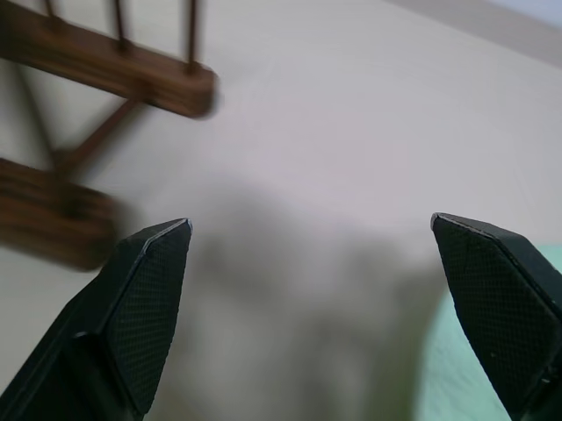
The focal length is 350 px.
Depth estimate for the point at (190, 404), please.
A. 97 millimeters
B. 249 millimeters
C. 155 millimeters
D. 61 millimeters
A. 97 millimeters

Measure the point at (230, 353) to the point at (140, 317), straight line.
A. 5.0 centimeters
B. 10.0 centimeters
A. 5.0 centimeters

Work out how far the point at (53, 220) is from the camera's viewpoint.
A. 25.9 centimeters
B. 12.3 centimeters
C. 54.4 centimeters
B. 12.3 centimeters

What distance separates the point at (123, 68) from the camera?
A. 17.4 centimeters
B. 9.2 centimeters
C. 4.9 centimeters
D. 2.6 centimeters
A. 17.4 centimeters

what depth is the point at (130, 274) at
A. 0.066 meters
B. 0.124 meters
A. 0.066 meters

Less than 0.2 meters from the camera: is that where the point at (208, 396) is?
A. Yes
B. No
A. Yes

